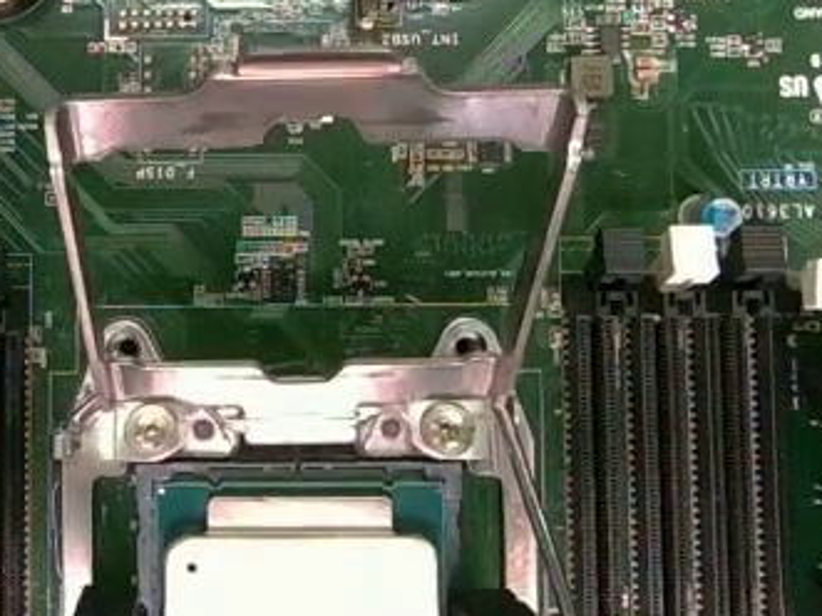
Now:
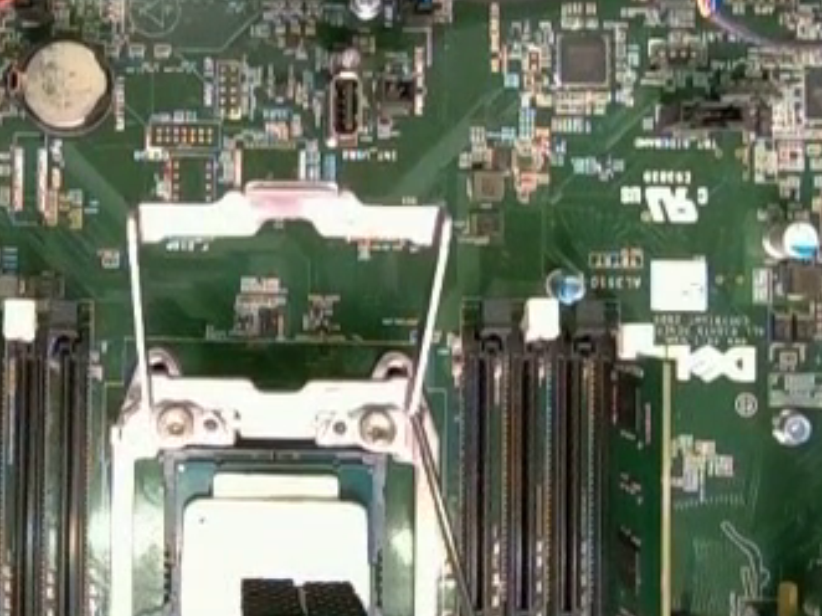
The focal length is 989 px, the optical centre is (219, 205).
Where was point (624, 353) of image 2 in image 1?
[816, 303]
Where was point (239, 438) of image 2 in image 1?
[245, 446]
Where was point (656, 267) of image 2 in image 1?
out of view
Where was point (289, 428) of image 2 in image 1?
[317, 430]
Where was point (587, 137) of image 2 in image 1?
[727, 8]
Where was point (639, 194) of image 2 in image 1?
[806, 86]
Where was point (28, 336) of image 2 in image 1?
out of view
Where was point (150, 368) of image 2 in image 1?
[111, 347]
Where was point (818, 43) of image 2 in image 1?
out of view
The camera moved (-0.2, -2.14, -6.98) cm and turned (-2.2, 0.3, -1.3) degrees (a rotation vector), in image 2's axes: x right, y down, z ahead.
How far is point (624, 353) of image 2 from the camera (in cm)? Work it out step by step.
Match in image 1: (816, 303)
Lens distortion: small
Corrected for the turn = (816, 303) rotated by (2.2, -0.3, 1.3) degrees = (805, 278)
Disparity in x = 805 - 624 = 181 px
Pixels from centre = 805 - 219 = 586 px
Depth = (focal length * move right - pixels from centre * move ahead) / disparity = (989 * (-0.2) - 586 * (-6.98)) / 181 = (-197.8 - (-4090.28)) / 181 = 3892.48 / 181 = 21.5 cm
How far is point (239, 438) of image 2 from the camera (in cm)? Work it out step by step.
Match in image 1: (245, 446)
Lens distortion: small
Corrected for the turn = (245, 446) rotated by (2.2, -0.3, 1.3) degrees = (235, 407)
Disparity in y = 407 - 438 = -31 px
Pixels from centre = 407 - 205 = 202 px
Depth = (focal length * move down - pixels from centre * move ahead) / disparity = (989 * (-2.14) - 202 * (-6.98)) / (-31) = (-2116.46 - (-1409.96)) / (-31) = -706.5 / (-31) = 22.8 cm
